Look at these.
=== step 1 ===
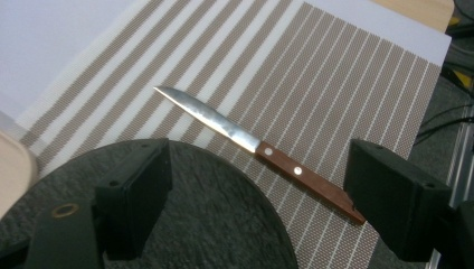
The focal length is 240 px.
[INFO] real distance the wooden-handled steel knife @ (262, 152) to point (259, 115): 3.8 centimetres
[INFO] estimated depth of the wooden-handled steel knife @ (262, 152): 19.6 centimetres
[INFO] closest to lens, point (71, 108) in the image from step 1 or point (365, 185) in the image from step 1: point (365, 185) in the image from step 1
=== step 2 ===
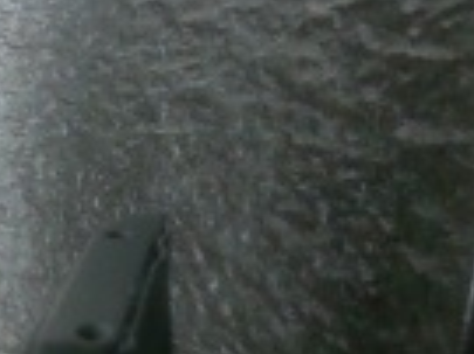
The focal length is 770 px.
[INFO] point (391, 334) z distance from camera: 9.8 centimetres
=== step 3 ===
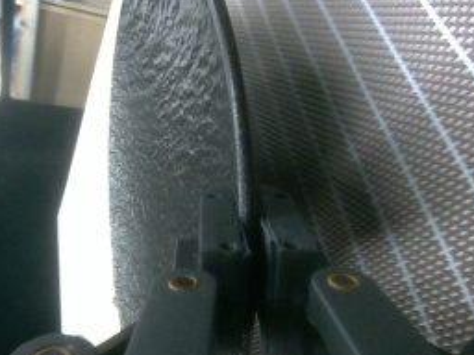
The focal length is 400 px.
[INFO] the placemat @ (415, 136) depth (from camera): 11.0 centimetres
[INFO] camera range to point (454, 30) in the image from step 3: 10.3 centimetres
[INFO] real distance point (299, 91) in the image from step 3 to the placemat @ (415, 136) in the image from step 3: 5.4 centimetres
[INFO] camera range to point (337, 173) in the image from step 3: 13.3 centimetres
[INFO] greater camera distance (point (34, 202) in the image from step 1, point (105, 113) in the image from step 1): point (105, 113) in the image from step 1
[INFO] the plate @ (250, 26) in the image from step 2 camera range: 14.2 centimetres
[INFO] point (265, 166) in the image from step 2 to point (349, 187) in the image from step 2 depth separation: 2.1 centimetres
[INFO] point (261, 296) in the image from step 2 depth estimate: 13.1 centimetres
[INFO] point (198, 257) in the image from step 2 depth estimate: 15.0 centimetres
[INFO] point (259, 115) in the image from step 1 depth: 21.7 centimetres
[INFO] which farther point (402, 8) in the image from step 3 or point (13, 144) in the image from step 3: point (13, 144) in the image from step 3
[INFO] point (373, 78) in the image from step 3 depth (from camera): 12.4 centimetres
